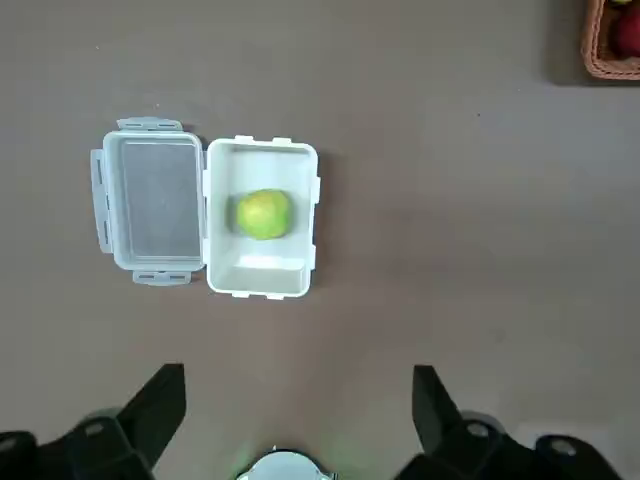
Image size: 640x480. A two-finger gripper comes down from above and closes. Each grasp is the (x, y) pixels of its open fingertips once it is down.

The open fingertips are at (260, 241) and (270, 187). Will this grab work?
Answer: Yes

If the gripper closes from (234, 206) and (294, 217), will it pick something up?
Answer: Yes

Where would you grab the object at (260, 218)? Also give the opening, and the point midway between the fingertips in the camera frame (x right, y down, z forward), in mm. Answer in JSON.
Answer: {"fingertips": [[263, 183], [264, 244]], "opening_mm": 89, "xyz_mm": [-84, -46, 570]}

